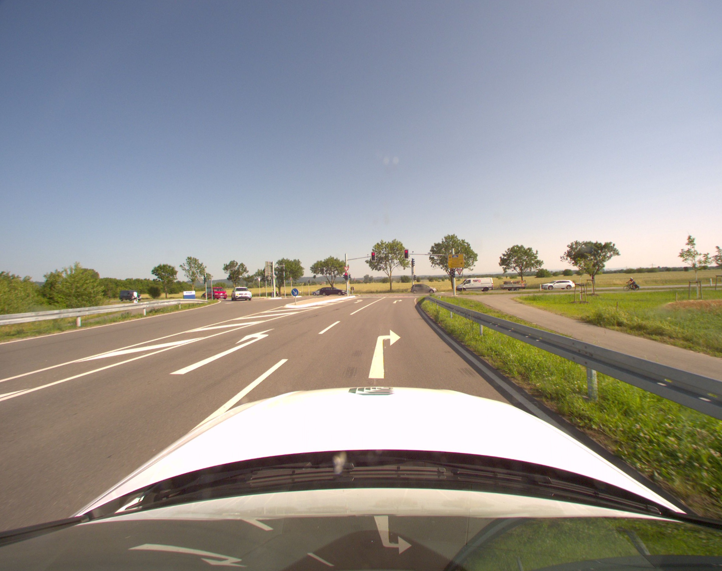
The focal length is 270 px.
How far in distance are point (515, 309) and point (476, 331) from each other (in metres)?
16.4

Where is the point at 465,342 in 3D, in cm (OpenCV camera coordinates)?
(265, 141, 684)

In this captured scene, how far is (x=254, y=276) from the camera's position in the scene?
7150cm

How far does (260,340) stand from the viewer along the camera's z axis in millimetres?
7744

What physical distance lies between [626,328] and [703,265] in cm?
1898

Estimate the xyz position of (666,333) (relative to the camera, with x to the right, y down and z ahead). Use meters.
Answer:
(14.08, 2.17, 12.22)

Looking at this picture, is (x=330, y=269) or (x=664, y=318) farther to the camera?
(x=330, y=269)

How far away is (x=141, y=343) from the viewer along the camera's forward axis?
775 cm

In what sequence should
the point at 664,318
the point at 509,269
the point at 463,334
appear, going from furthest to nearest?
the point at 509,269, the point at 664,318, the point at 463,334

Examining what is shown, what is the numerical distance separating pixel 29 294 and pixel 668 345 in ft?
157

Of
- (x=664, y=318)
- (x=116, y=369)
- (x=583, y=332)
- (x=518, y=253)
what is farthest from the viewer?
(x=518, y=253)

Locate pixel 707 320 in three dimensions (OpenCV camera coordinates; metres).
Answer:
(17.94, 1.77, 13.69)

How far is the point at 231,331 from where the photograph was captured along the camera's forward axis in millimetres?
9316

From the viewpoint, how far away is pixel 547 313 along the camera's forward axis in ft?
62.6

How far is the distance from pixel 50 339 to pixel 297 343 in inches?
325

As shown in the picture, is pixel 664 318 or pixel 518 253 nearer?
pixel 664 318

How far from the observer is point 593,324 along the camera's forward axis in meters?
15.4

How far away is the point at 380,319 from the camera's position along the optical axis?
12.2 metres

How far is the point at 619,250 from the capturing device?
179 feet

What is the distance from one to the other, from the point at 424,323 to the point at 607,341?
850 cm

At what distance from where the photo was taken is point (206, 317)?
1421cm

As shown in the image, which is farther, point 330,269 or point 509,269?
point 330,269

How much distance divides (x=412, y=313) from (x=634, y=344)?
371 inches
